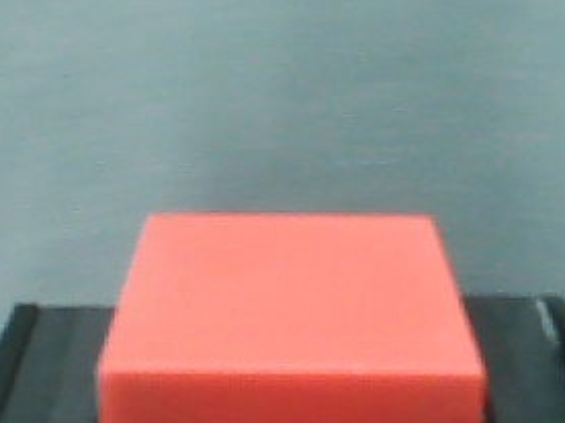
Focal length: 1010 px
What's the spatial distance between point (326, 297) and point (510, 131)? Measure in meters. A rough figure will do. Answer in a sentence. The 3D distance between point (326, 297) and point (510, 131) comes to 0.20 meters.
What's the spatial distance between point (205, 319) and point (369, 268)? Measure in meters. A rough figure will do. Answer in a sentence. The 3D distance between point (205, 319) and point (369, 268) comes to 0.02 meters.
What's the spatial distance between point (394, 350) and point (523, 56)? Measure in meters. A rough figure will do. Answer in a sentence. The 3D distance between point (394, 350) and point (523, 56) comes to 0.22 meters.
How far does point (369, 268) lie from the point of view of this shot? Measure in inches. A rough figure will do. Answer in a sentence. Looking through the camera, point (369, 268) is about 4 inches away.
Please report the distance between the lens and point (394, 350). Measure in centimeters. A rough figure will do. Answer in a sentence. The distance from the camera to point (394, 350) is 9 centimeters.
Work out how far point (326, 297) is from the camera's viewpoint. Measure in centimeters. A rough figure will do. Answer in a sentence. Point (326, 297) appears at a camera distance of 10 centimeters.
